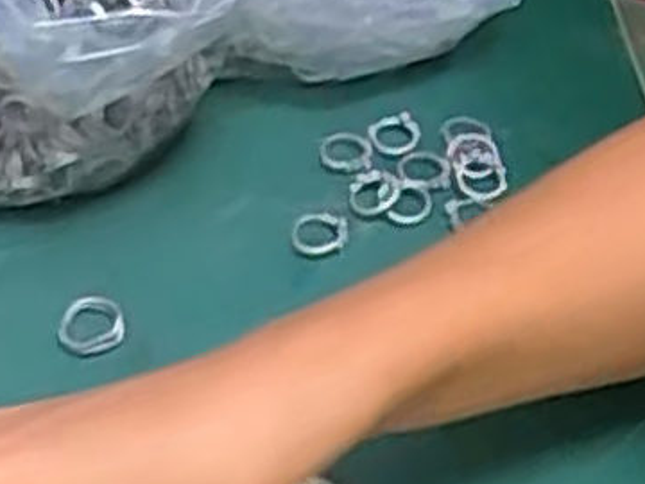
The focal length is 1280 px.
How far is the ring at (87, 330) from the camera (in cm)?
44.1
